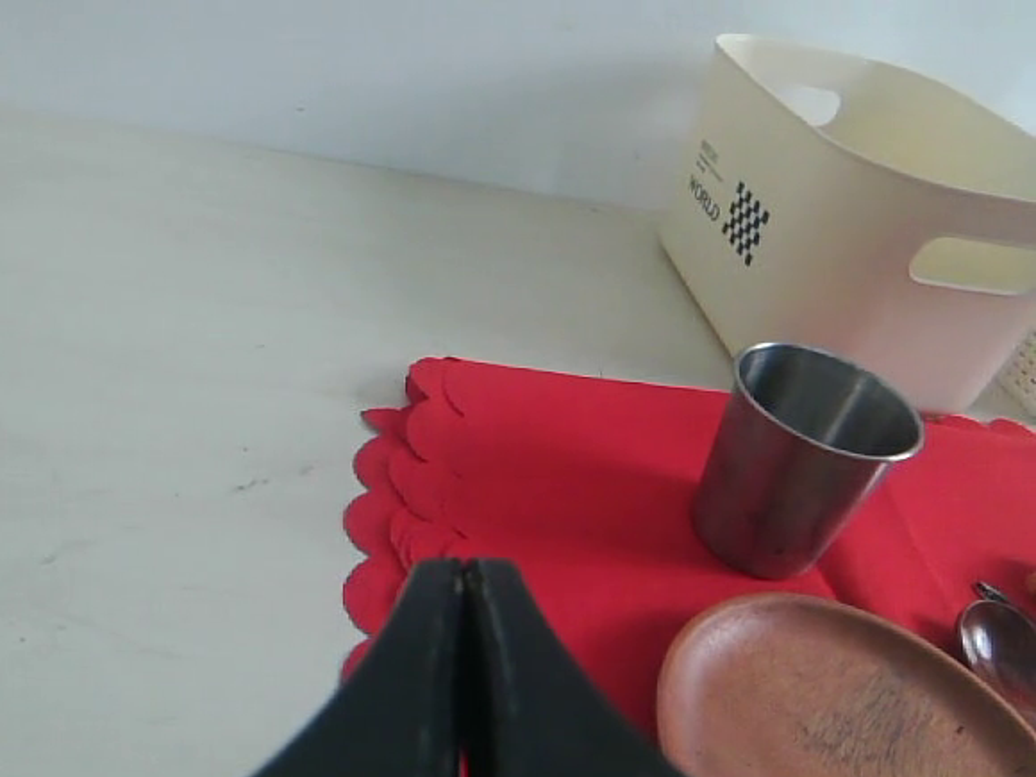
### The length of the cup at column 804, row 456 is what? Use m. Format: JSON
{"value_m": 0.096}

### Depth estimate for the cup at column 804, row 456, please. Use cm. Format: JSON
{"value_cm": 32.9}

